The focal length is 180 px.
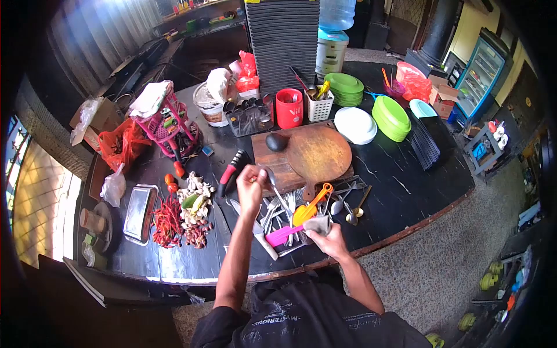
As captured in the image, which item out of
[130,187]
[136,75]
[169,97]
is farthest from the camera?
[136,75]

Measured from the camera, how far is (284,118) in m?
0.76

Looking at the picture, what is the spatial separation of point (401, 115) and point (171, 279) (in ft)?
4.10

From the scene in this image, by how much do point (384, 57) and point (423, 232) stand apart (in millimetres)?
3200

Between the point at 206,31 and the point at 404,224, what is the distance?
303.7 centimetres

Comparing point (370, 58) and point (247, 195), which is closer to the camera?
point (247, 195)

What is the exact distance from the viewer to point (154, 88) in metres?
0.53

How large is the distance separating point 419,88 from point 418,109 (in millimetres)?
220

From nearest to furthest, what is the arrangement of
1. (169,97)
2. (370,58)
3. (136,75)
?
(169,97)
(136,75)
(370,58)

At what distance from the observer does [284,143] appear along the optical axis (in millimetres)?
706

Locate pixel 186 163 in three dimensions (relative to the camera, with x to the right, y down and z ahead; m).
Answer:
(-0.438, -0.042, 0.753)

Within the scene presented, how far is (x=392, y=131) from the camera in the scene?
730 millimetres

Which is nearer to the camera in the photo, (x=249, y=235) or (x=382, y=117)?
(x=249, y=235)

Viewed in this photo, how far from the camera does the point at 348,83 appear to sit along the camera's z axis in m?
0.82

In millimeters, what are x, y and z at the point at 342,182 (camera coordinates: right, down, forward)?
(246, 39, 673)

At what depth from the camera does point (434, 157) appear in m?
0.58

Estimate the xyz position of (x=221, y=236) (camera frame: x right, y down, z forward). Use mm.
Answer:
(-216, 236, 606)

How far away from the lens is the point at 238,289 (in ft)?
1.19

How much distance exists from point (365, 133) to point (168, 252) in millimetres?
1000

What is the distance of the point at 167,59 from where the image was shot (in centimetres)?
147.8

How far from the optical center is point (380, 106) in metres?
0.74

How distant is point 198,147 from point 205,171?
14.8cm

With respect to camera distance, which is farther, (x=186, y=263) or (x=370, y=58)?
(x=370, y=58)
